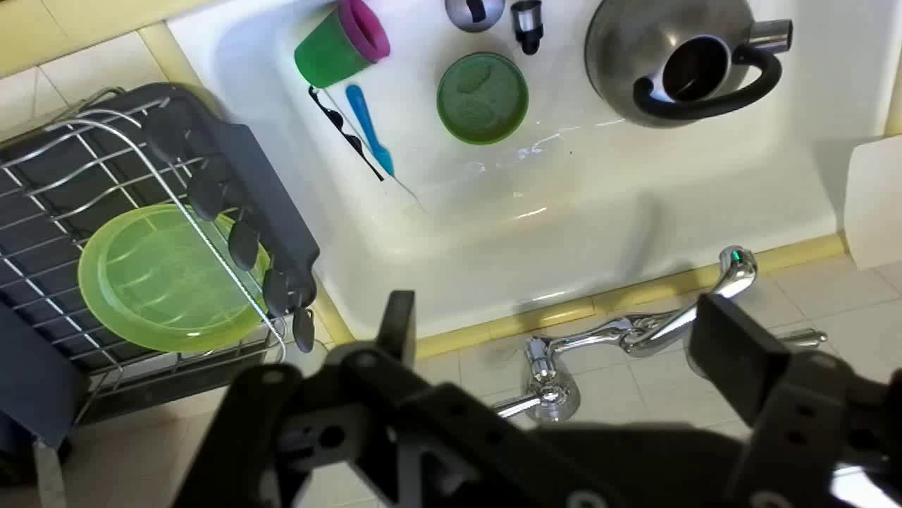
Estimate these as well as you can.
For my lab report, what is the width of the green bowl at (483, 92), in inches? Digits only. 5
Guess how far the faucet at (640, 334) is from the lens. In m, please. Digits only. 0.54
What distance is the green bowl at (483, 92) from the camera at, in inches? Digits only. 26
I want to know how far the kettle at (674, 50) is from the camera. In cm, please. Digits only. 57
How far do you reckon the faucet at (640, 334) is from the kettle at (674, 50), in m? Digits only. 0.31
